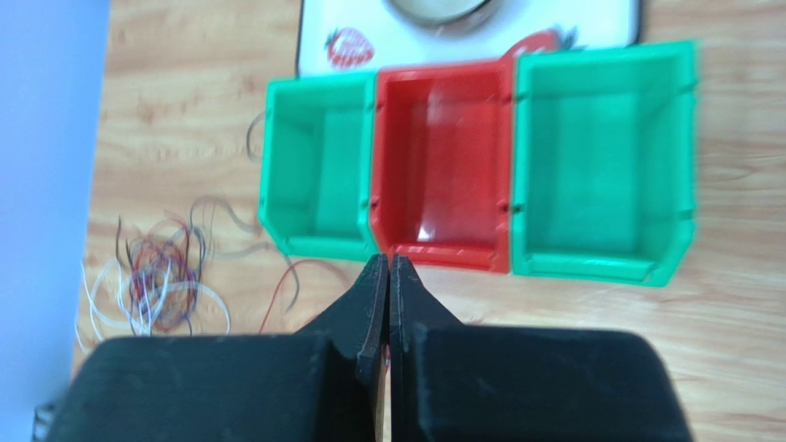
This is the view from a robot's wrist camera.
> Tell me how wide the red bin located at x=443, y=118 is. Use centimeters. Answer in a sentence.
To fit around the red bin located at x=443, y=118, the fingers should spread 11.8 centimeters.
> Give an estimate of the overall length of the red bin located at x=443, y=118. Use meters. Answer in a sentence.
The longest side of the red bin located at x=443, y=118 is approximately 0.177 meters.
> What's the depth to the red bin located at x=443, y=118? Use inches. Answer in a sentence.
The red bin located at x=443, y=118 lies at roughly 16.3 inches from the camera.
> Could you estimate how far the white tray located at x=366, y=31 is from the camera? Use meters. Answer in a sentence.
The white tray located at x=366, y=31 appears at a camera distance of 0.450 meters.
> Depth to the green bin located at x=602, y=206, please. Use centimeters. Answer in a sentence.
The distance from the camera to the green bin located at x=602, y=206 is 35.7 centimeters.
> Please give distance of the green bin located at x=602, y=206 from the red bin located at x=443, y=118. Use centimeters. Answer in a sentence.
The vector from the green bin located at x=602, y=206 to the red bin located at x=443, y=118 has a length of 17.4 centimeters.
